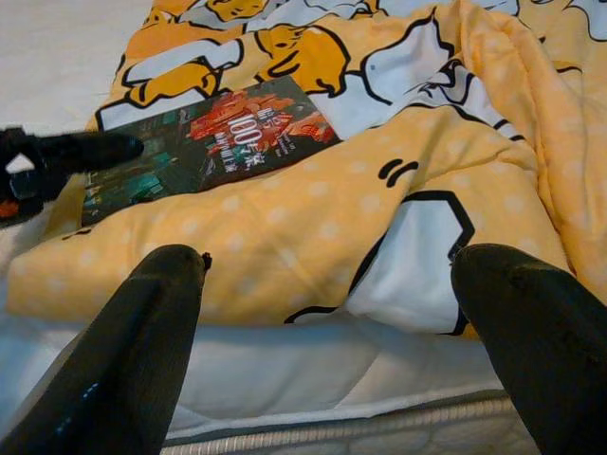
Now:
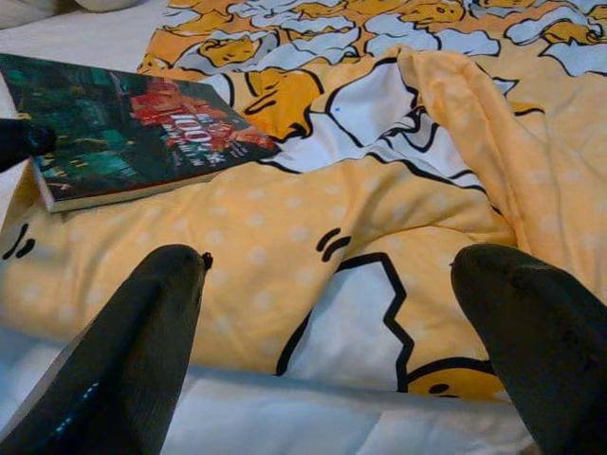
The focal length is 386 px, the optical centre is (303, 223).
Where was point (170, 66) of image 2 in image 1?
[176, 19]
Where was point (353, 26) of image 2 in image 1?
out of view
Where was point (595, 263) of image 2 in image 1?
out of view
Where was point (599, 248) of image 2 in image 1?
out of view
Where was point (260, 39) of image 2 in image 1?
out of view
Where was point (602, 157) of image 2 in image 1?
out of view
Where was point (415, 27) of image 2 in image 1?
out of view
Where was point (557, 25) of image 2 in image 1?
out of view
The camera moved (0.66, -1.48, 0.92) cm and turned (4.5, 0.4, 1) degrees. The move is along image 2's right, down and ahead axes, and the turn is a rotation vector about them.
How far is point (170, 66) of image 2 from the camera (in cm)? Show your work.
Same point in image 1: (176, 19)
Lens distortion: small
Without the rotation = (176, 19) rotated by (-4.5, -0.4, -1) degrees = (175, 58)
Disparity in y = 58 - 66 = -8 px, too small to triangulate
Depth ≈ 57.8 cm
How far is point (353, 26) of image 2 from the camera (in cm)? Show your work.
Same point in image 1: out of view, so can't triangulate
Depth ≈ 63.3 cm
